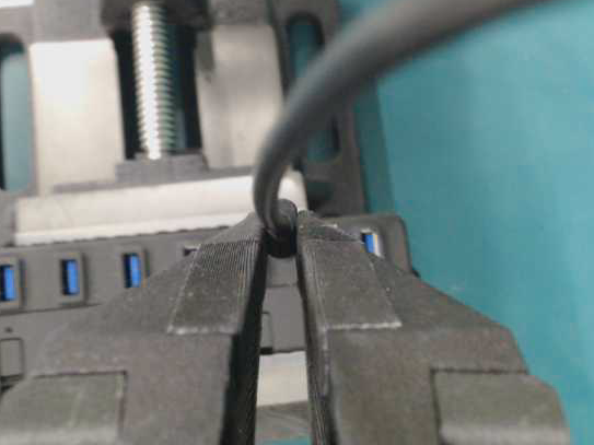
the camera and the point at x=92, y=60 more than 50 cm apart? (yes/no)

no

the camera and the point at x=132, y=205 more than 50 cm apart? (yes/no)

no

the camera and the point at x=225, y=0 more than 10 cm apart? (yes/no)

yes

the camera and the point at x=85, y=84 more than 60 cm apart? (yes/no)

no

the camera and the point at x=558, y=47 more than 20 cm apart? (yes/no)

yes

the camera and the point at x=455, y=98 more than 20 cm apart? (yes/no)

yes

